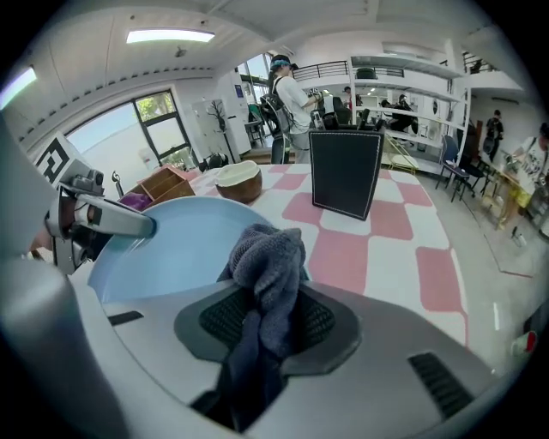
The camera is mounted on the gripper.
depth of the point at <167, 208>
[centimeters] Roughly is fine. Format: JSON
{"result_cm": 14}

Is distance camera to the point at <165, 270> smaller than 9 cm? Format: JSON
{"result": false}

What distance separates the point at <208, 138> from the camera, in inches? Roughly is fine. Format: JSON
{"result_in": 98}

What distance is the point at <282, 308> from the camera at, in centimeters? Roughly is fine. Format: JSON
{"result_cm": 8}

